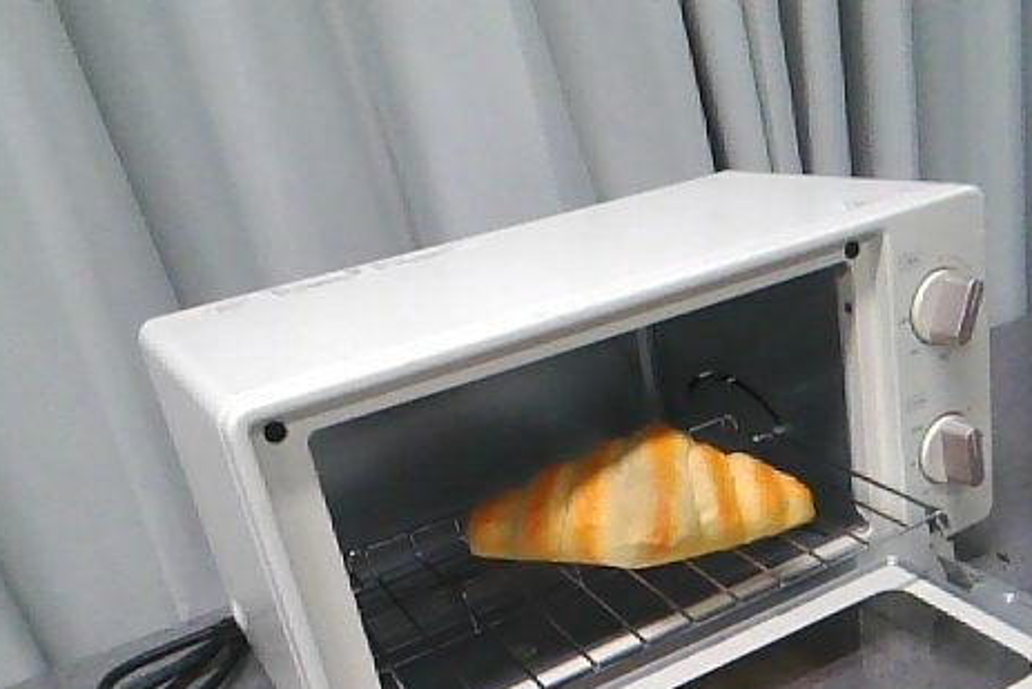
The z-distance from the camera to the bread is 46.2 cm.
The actual length of the bread is close to 14.1 cm.
In reality, the bread is 5.8 cm wide.
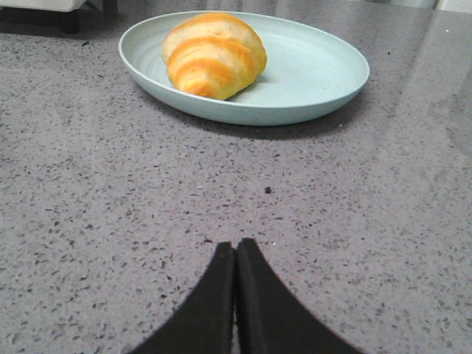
The z-distance from the camera to the bread is 25.7 cm.
